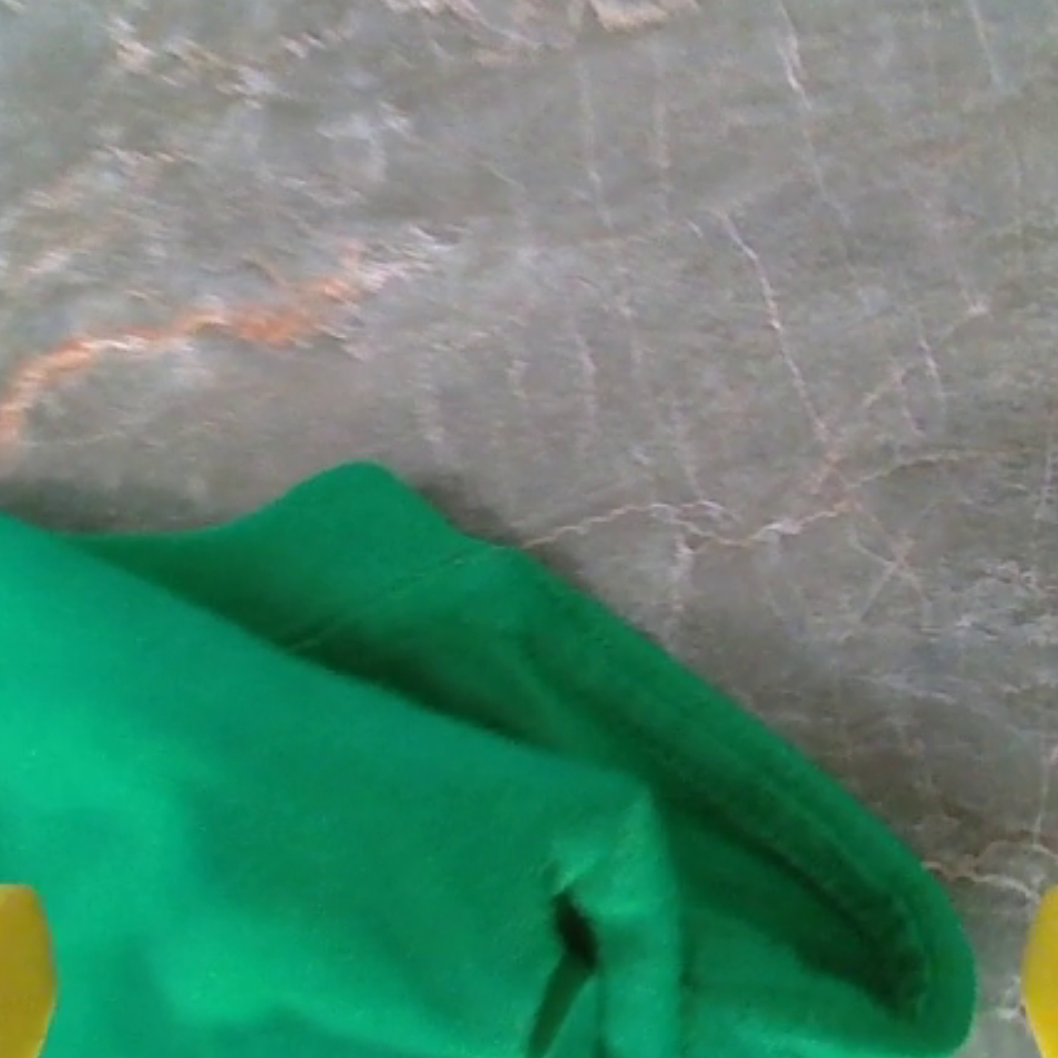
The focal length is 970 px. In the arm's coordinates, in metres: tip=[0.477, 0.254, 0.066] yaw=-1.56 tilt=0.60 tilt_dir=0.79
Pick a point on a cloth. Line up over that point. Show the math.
Cloth: pixel (415, 872)
Going straight down, the gripper lands at: (538, 933)
Offset right in the picture ≈ -0.010 m
Offset up in the picture ≈ 0.007 m
Picture right, in the arm's axes = (cos(yaw), sin(yaw)) = (cos(-1.56), sin(-1.56)) = (0.011, -1.000)
Picture up, in the arm's axes = (-sin(yaw), cos(yaw)) = (1.000, 0.011)
Move = offset right * picture right + offset up * picture up = -0.010 * (0.011, -1.000) + 0.007 * (1.000, 0.011) = (0.007, 0.010) m
Goal = tip + move = (0.477, 0.254) + (0.007, 0.010) = (0.484, 0.264) m
Length of the move = sqrt(0.007^2 + 0.010^2) = 0.012 m
Already lined up (within 0.02 m)? 0.012 < 0.02, so yes
